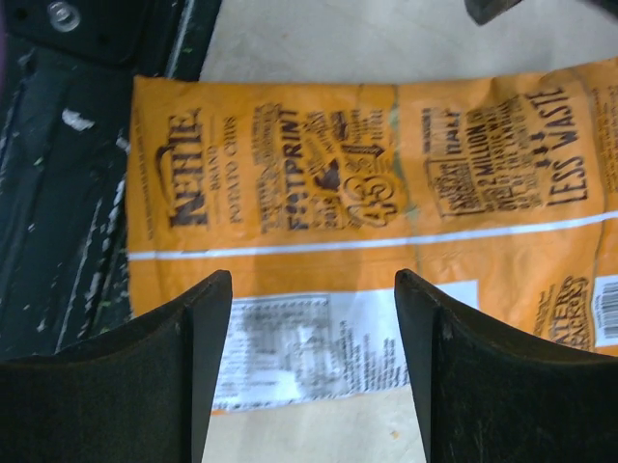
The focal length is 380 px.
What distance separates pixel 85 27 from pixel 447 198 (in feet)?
0.67

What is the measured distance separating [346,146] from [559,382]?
0.518ft

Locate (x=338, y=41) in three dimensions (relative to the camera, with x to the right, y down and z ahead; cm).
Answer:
(1.3, -11.0, 21.3)

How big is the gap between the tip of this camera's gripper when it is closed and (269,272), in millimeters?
37

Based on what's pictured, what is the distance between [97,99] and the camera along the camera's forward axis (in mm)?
197

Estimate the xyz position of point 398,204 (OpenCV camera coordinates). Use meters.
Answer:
(0.041, -0.016, 0.189)

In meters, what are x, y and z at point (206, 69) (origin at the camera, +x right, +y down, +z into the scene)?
(-0.060, -0.092, 0.207)

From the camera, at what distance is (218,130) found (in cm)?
17.7

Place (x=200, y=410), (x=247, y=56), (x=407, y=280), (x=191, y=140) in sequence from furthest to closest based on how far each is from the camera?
(x=247, y=56)
(x=191, y=140)
(x=407, y=280)
(x=200, y=410)

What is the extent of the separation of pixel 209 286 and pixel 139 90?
115 mm

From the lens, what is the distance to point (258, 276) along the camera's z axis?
0.18 meters

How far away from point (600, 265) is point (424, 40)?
0.514 ft

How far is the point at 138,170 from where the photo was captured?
184 millimetres

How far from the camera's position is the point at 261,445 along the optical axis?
0.21 meters

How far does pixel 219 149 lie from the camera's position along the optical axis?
6.93 inches

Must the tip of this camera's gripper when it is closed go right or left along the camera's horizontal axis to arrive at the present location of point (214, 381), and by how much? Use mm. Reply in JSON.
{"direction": "left", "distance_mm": 32}

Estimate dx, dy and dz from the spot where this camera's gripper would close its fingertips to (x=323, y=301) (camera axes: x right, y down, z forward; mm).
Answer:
(5, 15, 33)

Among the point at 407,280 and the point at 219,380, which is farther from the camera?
the point at 219,380

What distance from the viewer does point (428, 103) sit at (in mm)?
199

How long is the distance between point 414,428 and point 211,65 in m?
0.23

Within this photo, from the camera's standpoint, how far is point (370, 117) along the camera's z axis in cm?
19.6

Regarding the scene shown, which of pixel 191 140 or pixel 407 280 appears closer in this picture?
pixel 407 280

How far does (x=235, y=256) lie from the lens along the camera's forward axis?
179mm

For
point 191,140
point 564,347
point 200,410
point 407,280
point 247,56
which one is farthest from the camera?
point 247,56

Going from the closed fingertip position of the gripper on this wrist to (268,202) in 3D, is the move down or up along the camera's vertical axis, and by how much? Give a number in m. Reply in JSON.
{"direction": "up", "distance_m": 0.032}

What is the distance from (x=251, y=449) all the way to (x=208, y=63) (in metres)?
0.21

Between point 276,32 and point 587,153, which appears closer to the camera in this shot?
point 587,153
